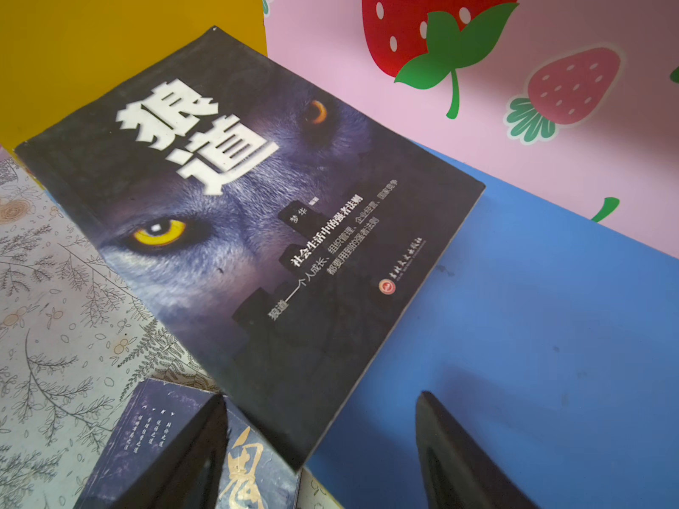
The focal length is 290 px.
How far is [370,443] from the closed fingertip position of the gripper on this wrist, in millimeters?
29

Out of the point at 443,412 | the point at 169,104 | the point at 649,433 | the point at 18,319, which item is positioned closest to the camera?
the point at 443,412

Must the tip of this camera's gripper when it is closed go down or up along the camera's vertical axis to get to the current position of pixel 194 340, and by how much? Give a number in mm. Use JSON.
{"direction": "up", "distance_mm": 20}

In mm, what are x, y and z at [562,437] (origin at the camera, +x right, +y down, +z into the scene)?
(86, 66, 118)

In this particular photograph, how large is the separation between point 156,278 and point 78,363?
0.740ft

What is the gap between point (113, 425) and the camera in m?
0.22

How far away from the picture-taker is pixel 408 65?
0.36 m

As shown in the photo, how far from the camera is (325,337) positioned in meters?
0.10

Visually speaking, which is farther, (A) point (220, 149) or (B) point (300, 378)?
(A) point (220, 149)

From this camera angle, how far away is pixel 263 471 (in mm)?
191

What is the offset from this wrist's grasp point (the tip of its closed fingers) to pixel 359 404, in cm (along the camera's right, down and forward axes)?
(1.5, 0.7, 2.1)

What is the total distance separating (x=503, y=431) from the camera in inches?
4.58

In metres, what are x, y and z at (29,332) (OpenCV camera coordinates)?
(-0.293, 0.069, 0.252)

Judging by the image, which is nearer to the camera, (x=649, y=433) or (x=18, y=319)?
(x=649, y=433)

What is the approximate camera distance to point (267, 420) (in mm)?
86

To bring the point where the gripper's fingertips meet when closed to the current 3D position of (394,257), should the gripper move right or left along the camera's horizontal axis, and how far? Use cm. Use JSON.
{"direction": "right", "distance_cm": 3.0}

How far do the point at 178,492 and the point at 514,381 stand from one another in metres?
0.13

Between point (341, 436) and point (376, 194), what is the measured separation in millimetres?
97

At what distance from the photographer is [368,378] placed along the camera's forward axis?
0.399 ft

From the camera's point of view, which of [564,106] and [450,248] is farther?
[564,106]

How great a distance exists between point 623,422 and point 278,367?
0.14m

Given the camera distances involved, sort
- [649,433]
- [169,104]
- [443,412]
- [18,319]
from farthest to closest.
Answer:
1. [18,319]
2. [169,104]
3. [649,433]
4. [443,412]

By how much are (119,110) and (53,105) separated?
0.03 meters

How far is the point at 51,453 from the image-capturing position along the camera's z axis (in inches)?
8.11

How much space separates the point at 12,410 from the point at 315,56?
495mm

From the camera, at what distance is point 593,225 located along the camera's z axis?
0.601 feet

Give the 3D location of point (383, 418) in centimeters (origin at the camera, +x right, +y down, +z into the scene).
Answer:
(1.7, 6.0, 11.4)
